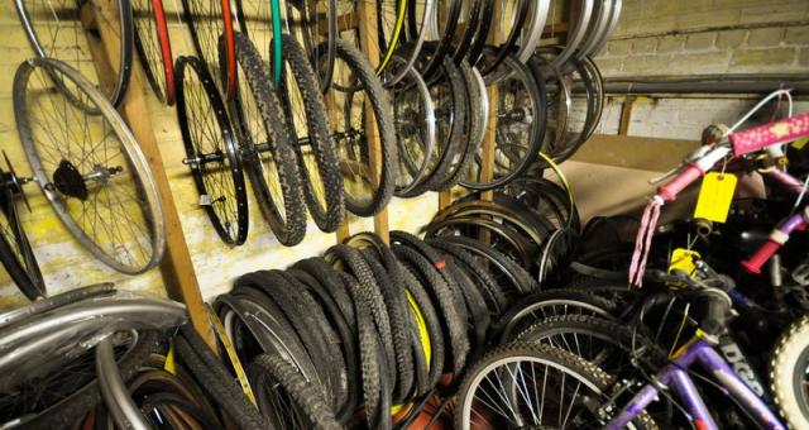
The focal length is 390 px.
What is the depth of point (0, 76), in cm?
107.3
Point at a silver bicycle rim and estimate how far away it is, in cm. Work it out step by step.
Position in the image: (124, 149)
Endpoints: (28, 61), (152, 266)
Apparent size = √((152 - 28)² + (266 - 61)²) = 240 px
Real size ≈ 57.7 cm
Distance from the camera = focal length · real size / apparent size = 390 · 57.7 / 240 = 93.8 cm
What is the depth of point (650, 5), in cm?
182.6
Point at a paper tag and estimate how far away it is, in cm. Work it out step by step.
Position in the image: (716, 197)
Endpoints: (707, 219), (724, 175)
Apparent size = √((724 - 707)² + (219 - 175)²) = 47 px
Real size ≈ 11.3 cm
Distance from the camera = focal length · real size / apparent size = 390 · 11.3 / 47 = 93.8 cm
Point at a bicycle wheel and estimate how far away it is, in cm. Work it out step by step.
Position in the image: (89, 167)
Endpoints: (28, 61), (147, 268)
Apparent size = √((147 - 28)² + (268 - 61)²) = 239 px
Real size ≈ 73.1 cm
Distance from the camera = focal length · real size / apparent size = 390 · 73.1 / 239 = 119.3 cm
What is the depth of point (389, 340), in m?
1.27
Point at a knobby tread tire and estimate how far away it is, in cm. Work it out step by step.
Position in the image: (276, 147)
Endpoints: (245, 36), (291, 245)
Apparent size = √((291 - 245)² + (245 - 36)²) = 214 px
Real size ≈ 54.9 cm
Distance from the camera = focal length · real size / apparent size = 390 · 54.9 / 214 = 100.1 cm
